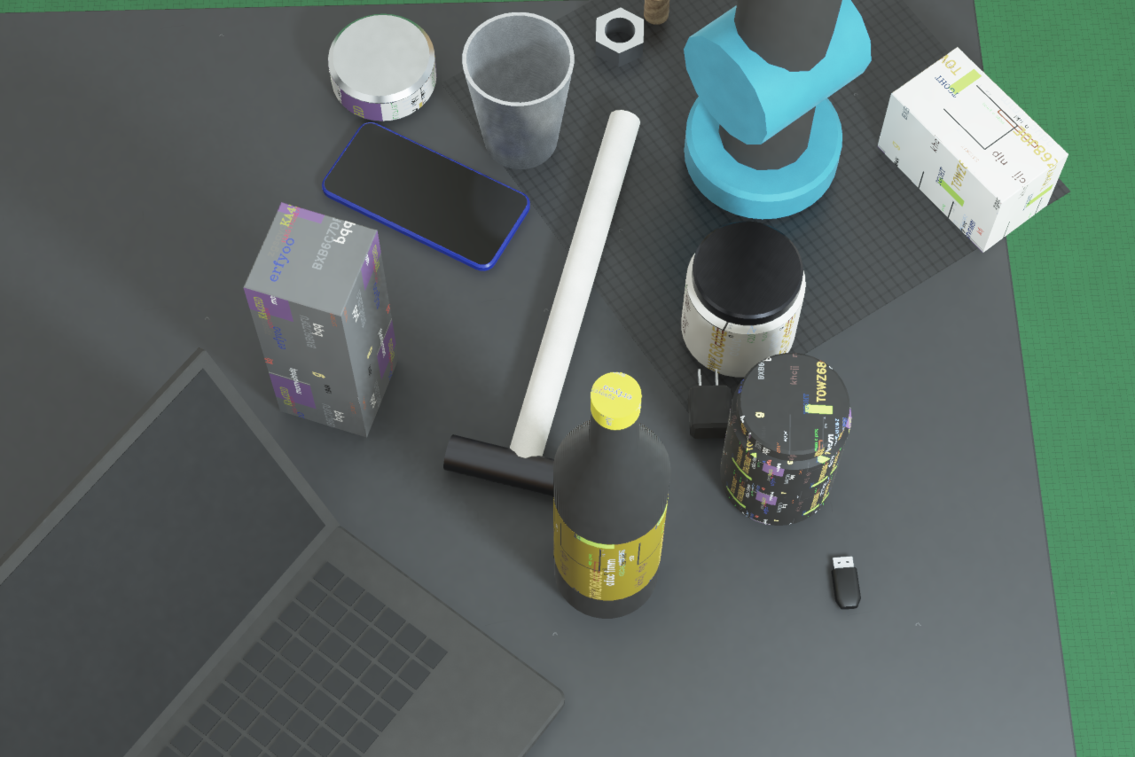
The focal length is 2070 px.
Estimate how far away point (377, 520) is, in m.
1.52
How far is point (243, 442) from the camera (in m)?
1.42
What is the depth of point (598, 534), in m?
1.34
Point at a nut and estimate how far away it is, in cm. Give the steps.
Position in the image: (622, 25)
Opposite edges: (595, 36), (642, 38)
Span in the image = √((642 - 595)² + (38 - 36)²) = 47 px
Actual span ≈ 3.8 cm
Depth = focal length · actual span / span in the image = 2070 · 3.8 / 47 = 167.4 cm
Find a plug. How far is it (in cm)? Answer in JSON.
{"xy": [708, 409], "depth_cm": 153.0}
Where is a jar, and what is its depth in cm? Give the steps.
Position in the image: (785, 439)
Opposite edges: (728, 421), (841, 456)
Span in the image = √((841 - 728)² + (456 - 421)²) = 118 px
Actual span ≈ 8.1 cm
Depth = focal length · actual span / span in the image = 2070 · 8.1 / 118 = 142.1 cm
